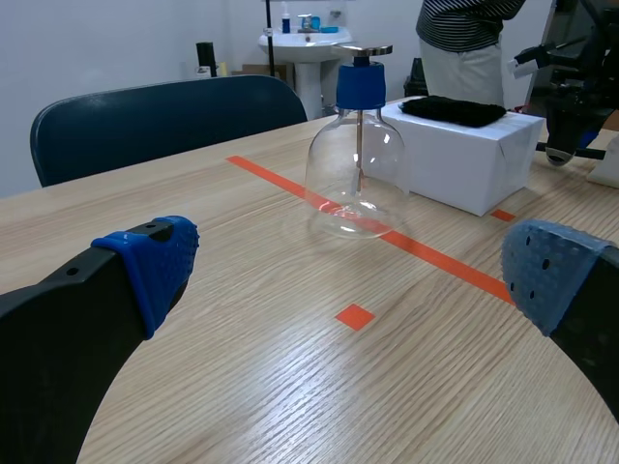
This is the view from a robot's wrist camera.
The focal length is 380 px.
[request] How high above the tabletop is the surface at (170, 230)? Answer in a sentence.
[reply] The surface at (170, 230) is 13.0 cm above the tabletop.
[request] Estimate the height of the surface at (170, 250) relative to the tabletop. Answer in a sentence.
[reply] Relative to the tabletop, the height of the surface at (170, 250) is 12.6 cm.
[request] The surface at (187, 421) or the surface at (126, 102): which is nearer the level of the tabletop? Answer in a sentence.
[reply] Of the surface at (187, 421) and the surface at (126, 102), the surface at (187, 421) is lower.
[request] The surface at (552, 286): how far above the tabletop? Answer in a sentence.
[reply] Relative to the tabletop, the height of the surface at (552, 286) is 12.4 cm.
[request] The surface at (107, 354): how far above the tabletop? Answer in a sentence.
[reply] Measured up from the tabletop, the surface at (107, 354) is at 11.7 cm.
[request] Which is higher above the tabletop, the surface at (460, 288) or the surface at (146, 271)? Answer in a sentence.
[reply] Of the surface at (460, 288) and the surface at (146, 271), the surface at (146, 271) is higher.
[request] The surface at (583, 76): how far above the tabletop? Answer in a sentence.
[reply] Relative to the tabletop, the height of the surface at (583, 76) is 11.7 cm.
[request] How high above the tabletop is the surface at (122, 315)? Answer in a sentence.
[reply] The surface at (122, 315) is 12.1 cm above the tabletop.
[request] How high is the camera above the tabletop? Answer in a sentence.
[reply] The lens's height over the tabletop is 17.9 cm.
